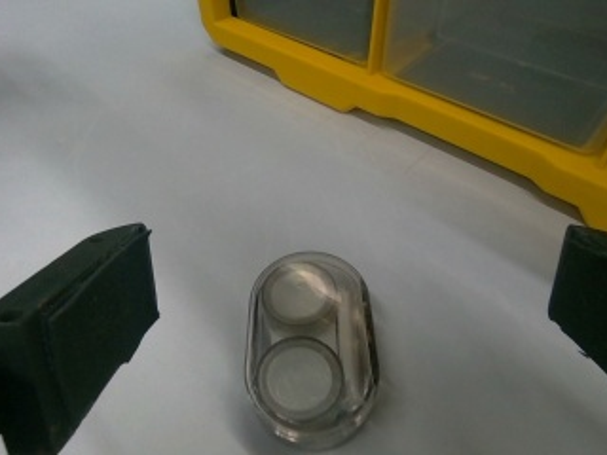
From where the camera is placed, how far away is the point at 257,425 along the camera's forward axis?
0.423 feet

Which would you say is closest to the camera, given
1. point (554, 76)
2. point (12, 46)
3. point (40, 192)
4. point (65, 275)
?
point (65, 275)

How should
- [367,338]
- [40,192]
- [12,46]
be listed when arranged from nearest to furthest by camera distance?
1. [367,338]
2. [40,192]
3. [12,46]

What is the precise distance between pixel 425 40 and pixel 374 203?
83 mm

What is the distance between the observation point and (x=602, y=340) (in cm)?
7.8

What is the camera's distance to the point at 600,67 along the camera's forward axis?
0.153 metres

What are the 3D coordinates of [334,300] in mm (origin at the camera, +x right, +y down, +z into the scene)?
(11, 25, 139)

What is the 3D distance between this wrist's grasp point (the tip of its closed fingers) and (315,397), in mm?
43

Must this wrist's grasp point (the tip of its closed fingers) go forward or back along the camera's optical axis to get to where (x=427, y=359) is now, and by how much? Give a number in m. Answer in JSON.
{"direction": "forward", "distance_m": 0.031}

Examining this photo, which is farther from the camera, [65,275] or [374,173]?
[374,173]

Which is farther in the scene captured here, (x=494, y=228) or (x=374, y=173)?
(x=374, y=173)

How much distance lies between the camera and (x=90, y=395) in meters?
0.068

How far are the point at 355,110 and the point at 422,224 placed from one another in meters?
0.095

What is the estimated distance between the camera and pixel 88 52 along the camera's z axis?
0.300 m

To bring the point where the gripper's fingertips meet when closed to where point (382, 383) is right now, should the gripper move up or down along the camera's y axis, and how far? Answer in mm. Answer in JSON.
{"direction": "down", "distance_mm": 46}

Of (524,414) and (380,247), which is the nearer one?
(524,414)

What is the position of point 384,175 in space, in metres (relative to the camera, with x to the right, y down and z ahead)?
(0.041, -0.026, 0.207)

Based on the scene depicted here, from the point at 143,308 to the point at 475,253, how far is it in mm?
138

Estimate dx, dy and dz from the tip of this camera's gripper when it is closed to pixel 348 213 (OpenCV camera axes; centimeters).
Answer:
(0.8, -1.3, 7.8)

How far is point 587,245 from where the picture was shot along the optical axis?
0.262 ft

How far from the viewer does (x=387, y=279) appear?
16.5 centimetres

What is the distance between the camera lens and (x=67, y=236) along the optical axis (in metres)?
0.182

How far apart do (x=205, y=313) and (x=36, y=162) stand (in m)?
0.136

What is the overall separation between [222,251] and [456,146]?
137 millimetres

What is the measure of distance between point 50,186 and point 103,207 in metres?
0.034

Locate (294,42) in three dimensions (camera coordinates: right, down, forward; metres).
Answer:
(-0.005, -0.113, 0.251)

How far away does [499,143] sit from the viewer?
191 millimetres
